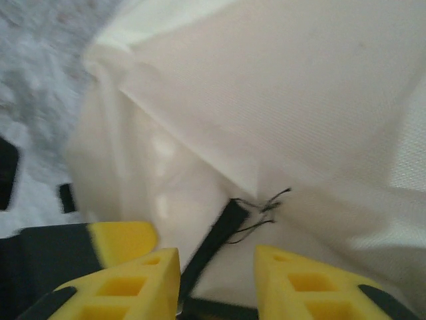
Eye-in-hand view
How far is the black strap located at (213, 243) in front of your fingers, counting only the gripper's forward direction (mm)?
38 mm.
